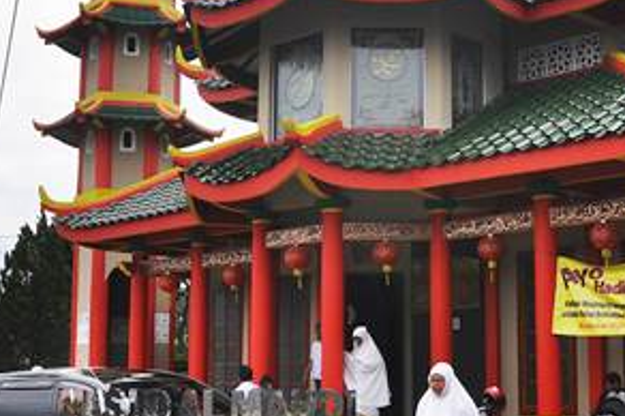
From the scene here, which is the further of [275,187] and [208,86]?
[208,86]

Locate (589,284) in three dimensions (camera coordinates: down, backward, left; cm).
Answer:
(86, -1282, -313)

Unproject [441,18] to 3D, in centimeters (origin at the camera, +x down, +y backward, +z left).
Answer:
(-255, -1525, -174)

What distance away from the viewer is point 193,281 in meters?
18.2

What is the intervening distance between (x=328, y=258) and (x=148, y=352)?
21.7 feet

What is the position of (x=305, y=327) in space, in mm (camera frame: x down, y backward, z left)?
(1764, -17201, 105)

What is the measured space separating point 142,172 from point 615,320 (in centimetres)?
1931

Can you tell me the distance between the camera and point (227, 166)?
1548 centimetres

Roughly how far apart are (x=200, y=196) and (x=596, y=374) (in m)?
5.61

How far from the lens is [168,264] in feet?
63.6

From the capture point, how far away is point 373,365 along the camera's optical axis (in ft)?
47.2

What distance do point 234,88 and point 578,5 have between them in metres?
6.96

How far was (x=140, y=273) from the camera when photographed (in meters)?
19.8

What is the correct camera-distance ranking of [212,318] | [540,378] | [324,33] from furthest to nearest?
1. [212,318]
2. [324,33]
3. [540,378]

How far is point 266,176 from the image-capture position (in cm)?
1426

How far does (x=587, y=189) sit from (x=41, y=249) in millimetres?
27393

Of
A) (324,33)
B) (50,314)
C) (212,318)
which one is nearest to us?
(324,33)

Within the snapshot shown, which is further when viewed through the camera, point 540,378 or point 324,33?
point 324,33

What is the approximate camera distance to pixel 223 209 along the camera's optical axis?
15.8 m

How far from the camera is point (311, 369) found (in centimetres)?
1536

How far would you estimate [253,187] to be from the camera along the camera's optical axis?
14.5 meters

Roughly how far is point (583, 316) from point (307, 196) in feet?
13.7

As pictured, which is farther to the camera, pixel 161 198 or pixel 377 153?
pixel 161 198
